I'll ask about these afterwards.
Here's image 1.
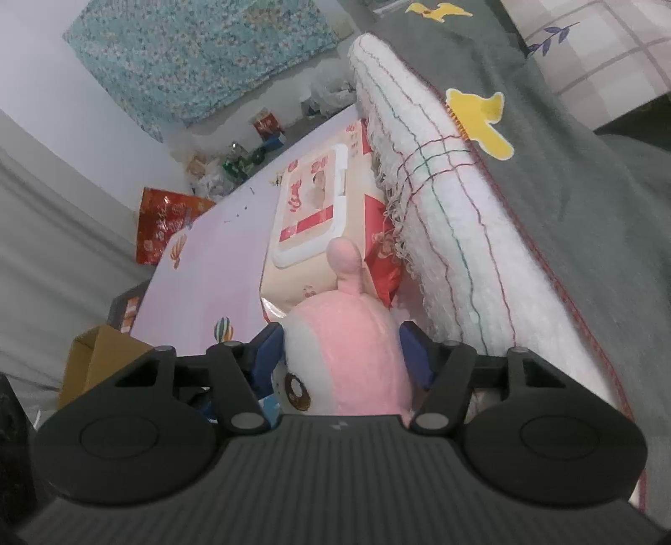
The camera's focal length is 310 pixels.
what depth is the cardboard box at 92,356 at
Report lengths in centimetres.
The cardboard box at 92,356 sits 28.9cm from the camera.

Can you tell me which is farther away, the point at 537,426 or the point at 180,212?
Of the two, the point at 537,426 and the point at 180,212, the farther is the point at 180,212.

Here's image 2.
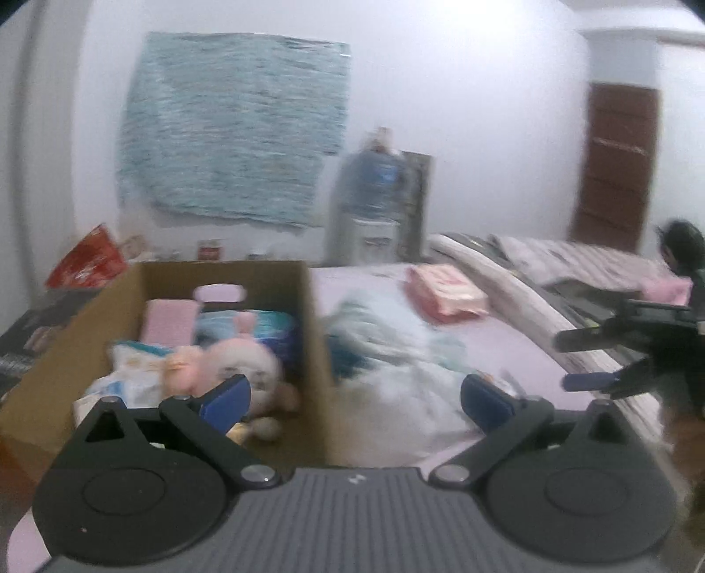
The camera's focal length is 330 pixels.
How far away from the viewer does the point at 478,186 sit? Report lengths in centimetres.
The estimated depth of the point at 478,186 from the camera is 215.2cm.

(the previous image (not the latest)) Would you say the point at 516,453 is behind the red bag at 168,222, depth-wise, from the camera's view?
No.

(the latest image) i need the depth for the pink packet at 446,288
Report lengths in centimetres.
The pink packet at 446,288 is at a depth of 63.0cm.

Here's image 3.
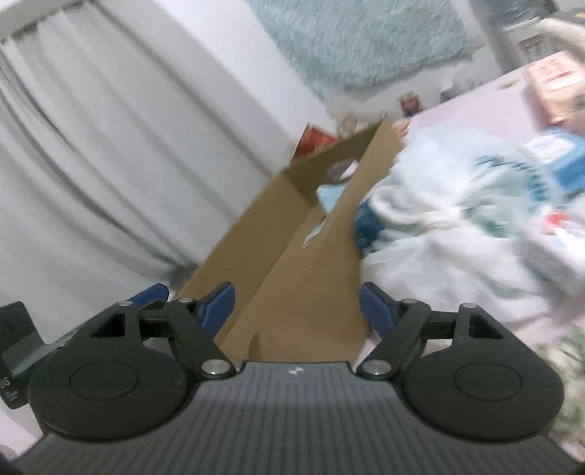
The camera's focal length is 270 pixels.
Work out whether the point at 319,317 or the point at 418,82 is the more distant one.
Given the point at 319,317 and the point at 418,82, the farther one from the lens is the point at 418,82.

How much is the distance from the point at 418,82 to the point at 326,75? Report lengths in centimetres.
The Euclidean distance from the point at 418,82 to the point at 326,75 measures 68.0cm.

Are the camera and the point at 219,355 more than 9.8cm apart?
No.

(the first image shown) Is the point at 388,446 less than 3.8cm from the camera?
No.

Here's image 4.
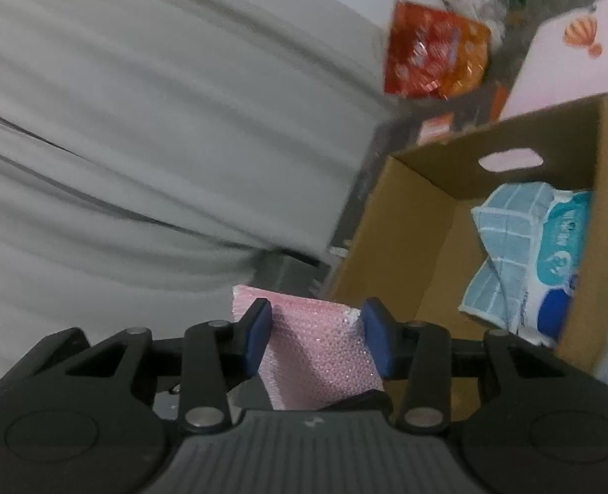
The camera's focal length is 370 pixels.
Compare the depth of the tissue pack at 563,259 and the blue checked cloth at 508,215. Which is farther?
Of the tissue pack at 563,259 and the blue checked cloth at 508,215, the more remote from the camera is the blue checked cloth.

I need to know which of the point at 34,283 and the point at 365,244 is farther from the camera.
Comparing how far the point at 34,283 and the point at 365,244 are from the camera, the farther is the point at 34,283.

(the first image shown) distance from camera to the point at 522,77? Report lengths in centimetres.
The scene depth at the point at 522,77 is 19.4cm.

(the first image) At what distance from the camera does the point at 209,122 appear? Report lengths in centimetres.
Measured from the camera, the point at 209,122 is 160.7cm away.

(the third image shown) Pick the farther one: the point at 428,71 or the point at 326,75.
From the camera's viewpoint, the farther of the point at 428,71 and the point at 326,75 is the point at 326,75.

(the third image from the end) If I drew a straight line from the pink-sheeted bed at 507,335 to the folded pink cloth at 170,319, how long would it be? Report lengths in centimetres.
The Euclidean distance from the pink-sheeted bed at 507,335 to the folded pink cloth at 170,319 measures 56.3cm.

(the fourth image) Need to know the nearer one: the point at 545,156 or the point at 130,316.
Comparing the point at 545,156 and the point at 130,316, the smaller distance from the camera belongs to the point at 545,156.

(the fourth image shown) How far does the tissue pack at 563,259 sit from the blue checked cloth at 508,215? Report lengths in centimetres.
The real-world distance between the blue checked cloth at 508,215 and the tissue pack at 563,259 is approximately 9.1cm.

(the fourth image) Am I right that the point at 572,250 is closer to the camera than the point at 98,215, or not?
Yes.

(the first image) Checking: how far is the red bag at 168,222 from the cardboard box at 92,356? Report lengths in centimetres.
The cardboard box at 92,356 lies at a distance from the red bag at 168,222 of about 137.0cm.

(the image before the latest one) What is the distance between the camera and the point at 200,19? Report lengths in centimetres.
Looking through the camera, the point at 200,19 is about 141.5cm away.

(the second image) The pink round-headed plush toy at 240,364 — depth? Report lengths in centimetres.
Measured from the camera, the pink round-headed plush toy at 240,364 is 30.7cm away.

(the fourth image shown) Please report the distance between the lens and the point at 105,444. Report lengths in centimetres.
The distance between the lens and the point at 105,444 is 5.0cm.

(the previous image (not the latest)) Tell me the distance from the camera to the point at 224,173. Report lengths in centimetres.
From where the picture was taken, the point at 224,173 is about 172.8cm away.

